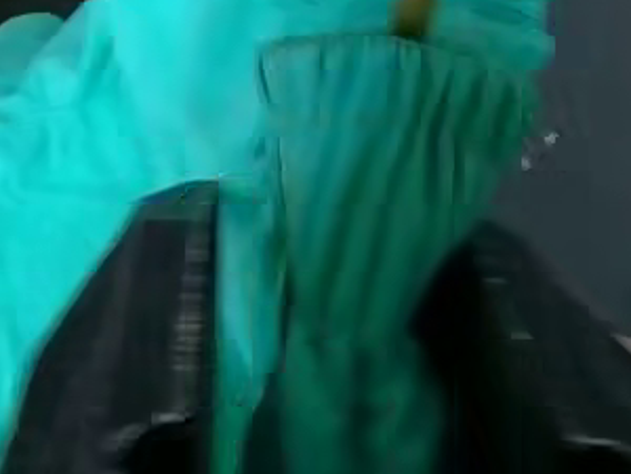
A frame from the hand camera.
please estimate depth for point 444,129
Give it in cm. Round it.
7 centimeters
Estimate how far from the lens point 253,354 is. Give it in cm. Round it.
7 centimeters
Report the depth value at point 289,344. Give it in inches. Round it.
3 inches
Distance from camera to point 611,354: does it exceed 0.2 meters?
No
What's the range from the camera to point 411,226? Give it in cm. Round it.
7 centimeters
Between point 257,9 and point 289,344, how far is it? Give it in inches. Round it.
2 inches
